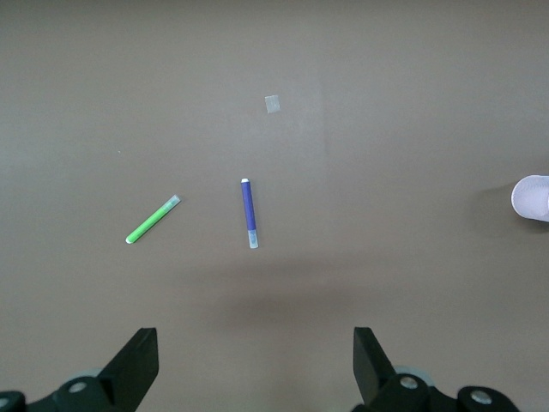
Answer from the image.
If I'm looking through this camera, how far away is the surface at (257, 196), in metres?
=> 0.631 m
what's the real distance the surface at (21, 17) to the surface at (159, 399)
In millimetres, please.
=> 782 mm
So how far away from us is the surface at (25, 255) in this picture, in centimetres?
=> 65.6 cm
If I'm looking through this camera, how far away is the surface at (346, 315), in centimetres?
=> 65.0 cm
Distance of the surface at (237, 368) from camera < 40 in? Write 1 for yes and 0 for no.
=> 1
